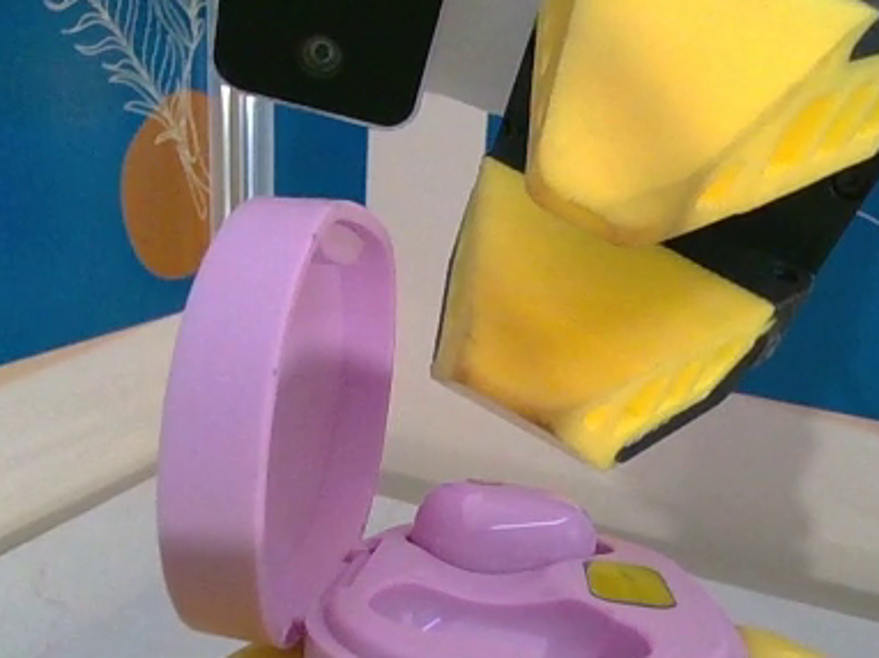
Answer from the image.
(1) Suppose the image is mirrored so that its top and bottom trade places. Is the lid then on the right or left side?
Solution: left
(2) Suppose a pointer is wrongly resting on the pink earbud near 479,525 instead of the lid. To fix it, should it slide right or left in the picture?
Solution: left
